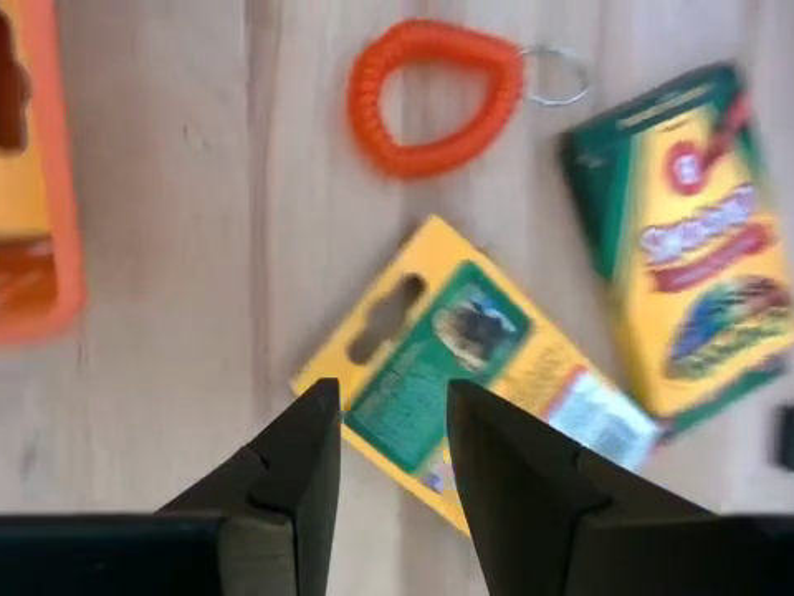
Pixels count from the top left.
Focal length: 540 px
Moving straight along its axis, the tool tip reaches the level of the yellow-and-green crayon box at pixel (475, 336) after 5.7 centimeters.
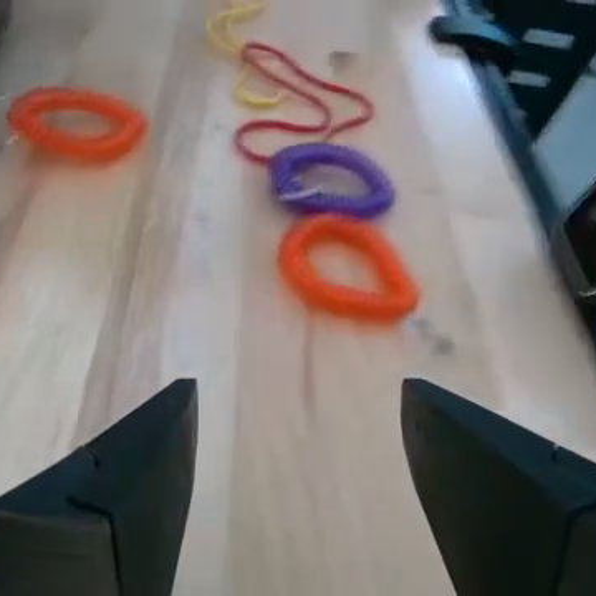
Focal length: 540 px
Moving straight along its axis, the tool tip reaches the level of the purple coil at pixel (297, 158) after 15.4 centimeters.
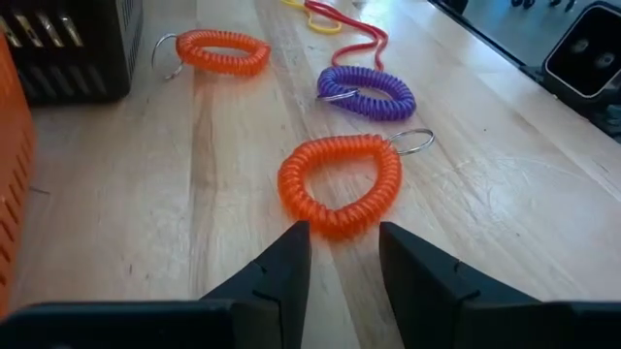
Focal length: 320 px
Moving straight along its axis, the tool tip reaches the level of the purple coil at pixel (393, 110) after 7.0 centimeters.
